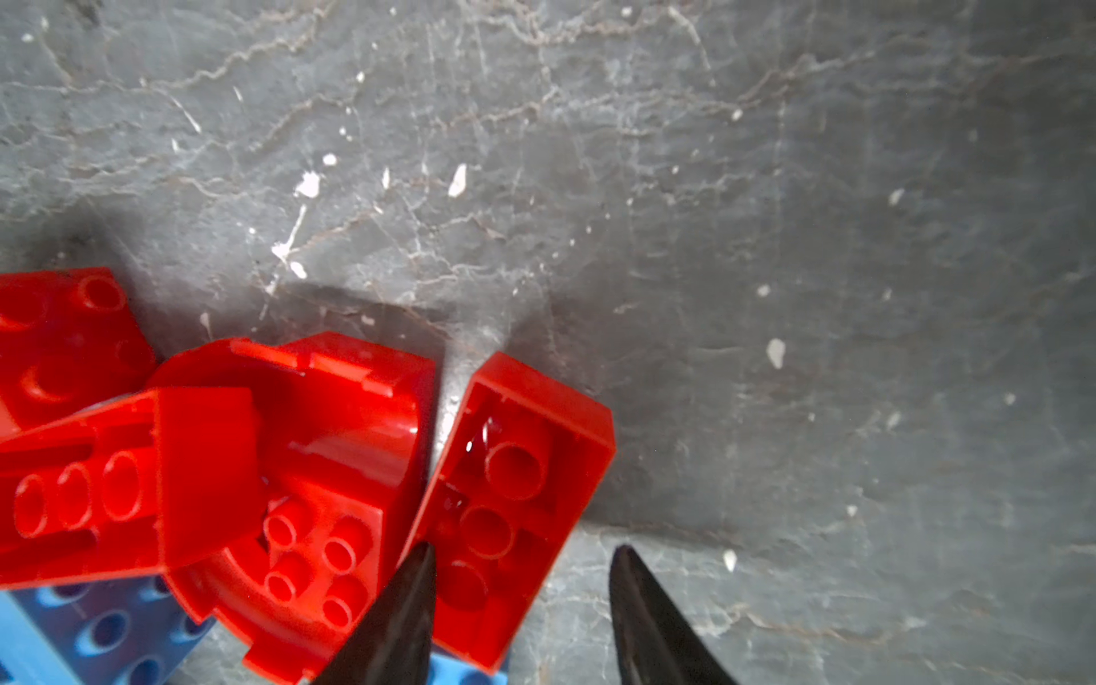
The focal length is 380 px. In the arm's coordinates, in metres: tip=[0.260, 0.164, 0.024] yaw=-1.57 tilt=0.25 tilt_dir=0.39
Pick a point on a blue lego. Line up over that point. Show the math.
Blue lego: at (112, 631)
Going straight down, the gripper lands at: (533, 562)
Error right in the image ≈ -0.117 m
Error up in the image ≈ -0.027 m
Image right, in the arm's axes = (cos(yaw), sin(yaw)) = (cos(-1.57), sin(-1.57)) = (0.001, -1.000)
Image up, in the arm's axes = (-sin(yaw), cos(yaw)) = (1.000, 0.001)
Move = error right × image right + error up × image up = -0.117 × (0.001, -1.000) + (-0.027) × (1.000, 0.001) = (-0.027, 0.117) m
Target = tip + move = (0.260, 0.164) + (-0.027, 0.117) = (0.233, 0.281) m
Length of the move = √((-0.027)² + 0.117²) = 0.120 m
Lined up already (within 0.02 m)? 0.120 ≥ 0.02, so no
